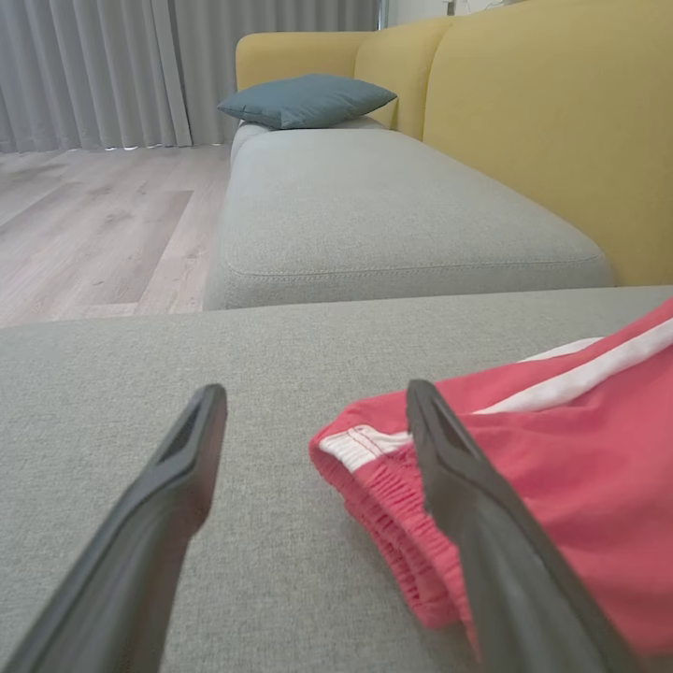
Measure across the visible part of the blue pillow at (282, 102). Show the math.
Real size ~ 65.5 cm
Edges: (219, 105), (395, 98)
Size in the image = sqrt((395 - 219)**2 + (105 - 98)**2) = 176 px
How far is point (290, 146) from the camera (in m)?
1.14
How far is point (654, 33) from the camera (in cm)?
58.0
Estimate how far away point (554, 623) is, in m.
0.06
